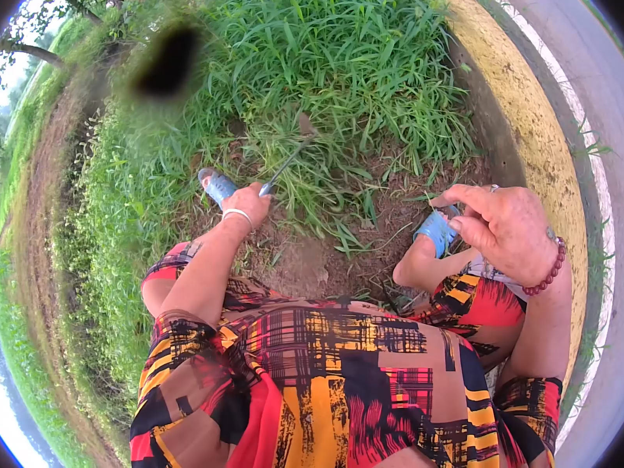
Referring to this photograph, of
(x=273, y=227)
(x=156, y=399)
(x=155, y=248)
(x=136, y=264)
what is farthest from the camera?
(x=136, y=264)

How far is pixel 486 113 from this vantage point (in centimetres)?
46.0

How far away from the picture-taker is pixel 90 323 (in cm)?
218.6

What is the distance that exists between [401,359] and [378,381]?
0.034m

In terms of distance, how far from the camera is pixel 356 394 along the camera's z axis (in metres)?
0.175

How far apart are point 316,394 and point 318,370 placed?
2.3cm

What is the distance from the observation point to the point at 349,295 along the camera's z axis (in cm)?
64.6

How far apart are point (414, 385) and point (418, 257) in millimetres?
374

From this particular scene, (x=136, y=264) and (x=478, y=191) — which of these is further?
(x=136, y=264)

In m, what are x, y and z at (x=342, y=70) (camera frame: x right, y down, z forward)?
(0.093, -0.488, 0.593)

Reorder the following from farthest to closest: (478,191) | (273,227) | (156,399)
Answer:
(273,227), (478,191), (156,399)

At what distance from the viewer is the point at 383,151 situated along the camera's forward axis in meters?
0.648

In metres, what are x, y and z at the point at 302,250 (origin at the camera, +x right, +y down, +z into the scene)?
(-0.028, 0.049, 0.702)

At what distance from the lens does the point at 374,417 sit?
156 millimetres

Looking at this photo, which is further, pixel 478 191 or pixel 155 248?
pixel 155 248

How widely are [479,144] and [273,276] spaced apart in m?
0.747

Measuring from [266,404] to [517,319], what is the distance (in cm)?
29.1

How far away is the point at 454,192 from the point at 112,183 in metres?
1.811

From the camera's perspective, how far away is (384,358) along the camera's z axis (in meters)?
0.207

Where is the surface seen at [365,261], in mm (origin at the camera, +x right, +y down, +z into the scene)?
(148, 77, 655)

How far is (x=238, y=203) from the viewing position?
430 mm

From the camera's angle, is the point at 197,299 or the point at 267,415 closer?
the point at 267,415

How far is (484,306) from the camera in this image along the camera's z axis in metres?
0.236
